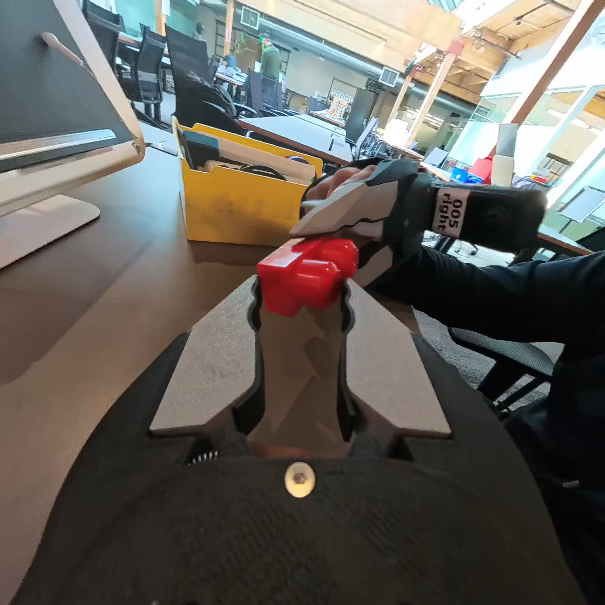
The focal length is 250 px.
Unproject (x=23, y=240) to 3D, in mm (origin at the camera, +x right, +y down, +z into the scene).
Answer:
(-270, -59, 245)

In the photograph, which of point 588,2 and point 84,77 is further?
point 588,2

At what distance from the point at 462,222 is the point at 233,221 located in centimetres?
26.1

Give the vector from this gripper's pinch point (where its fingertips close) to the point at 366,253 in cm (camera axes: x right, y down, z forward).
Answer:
(5.2, -2.4, 5.2)

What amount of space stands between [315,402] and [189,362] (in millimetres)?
155

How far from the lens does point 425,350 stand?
0.085 meters

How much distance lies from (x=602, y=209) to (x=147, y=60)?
226.98 inches

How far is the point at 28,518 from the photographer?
0.120m

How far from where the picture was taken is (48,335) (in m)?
0.188

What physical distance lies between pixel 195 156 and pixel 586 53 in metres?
6.388

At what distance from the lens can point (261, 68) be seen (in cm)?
494.0

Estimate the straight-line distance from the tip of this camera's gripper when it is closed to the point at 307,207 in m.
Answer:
0.072

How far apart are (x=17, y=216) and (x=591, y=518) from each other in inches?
25.32

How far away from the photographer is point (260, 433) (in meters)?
0.181

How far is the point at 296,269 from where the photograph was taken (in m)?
0.132

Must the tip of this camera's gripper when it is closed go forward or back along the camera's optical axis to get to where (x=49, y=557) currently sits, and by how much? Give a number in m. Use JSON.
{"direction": "back", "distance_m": 0.109}

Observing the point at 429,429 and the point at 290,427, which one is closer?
the point at 429,429

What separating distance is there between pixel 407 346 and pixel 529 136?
6.644m

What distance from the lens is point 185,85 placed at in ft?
5.428

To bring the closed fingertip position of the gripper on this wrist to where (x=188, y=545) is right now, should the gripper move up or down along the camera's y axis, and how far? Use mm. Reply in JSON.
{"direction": "down", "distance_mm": 55}

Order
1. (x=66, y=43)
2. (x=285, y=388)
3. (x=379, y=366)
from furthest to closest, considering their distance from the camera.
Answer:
(x=66, y=43), (x=285, y=388), (x=379, y=366)

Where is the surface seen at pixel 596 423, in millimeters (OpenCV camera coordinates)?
(312, 128, 269)

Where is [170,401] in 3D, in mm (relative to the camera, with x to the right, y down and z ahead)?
(-36, 27, 68)

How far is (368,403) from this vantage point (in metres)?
0.068

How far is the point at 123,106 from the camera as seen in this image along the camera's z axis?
298 mm

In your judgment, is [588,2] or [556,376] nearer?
[556,376]

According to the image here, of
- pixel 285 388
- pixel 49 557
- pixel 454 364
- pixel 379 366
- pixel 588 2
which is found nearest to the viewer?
pixel 49 557
